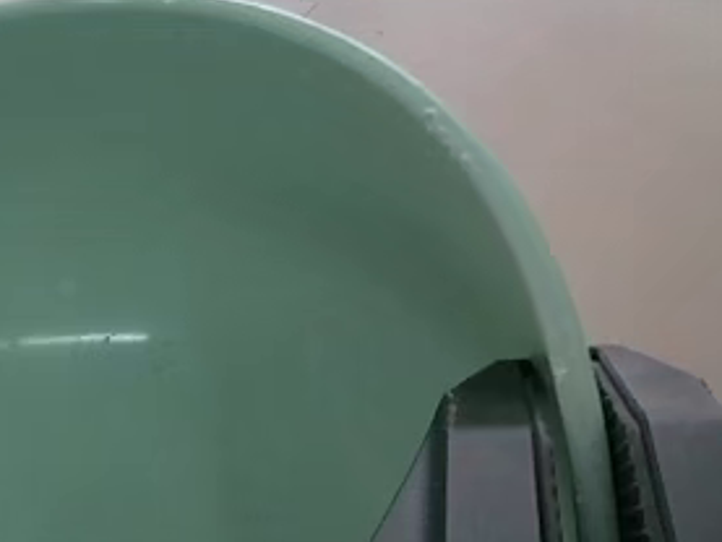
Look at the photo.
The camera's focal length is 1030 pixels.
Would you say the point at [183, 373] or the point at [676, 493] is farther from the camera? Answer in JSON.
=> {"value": "point at [183, 373]"}
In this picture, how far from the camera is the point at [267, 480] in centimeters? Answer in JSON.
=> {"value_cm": 13.0}
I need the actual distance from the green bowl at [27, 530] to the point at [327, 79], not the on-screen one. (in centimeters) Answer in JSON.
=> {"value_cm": 7.6}
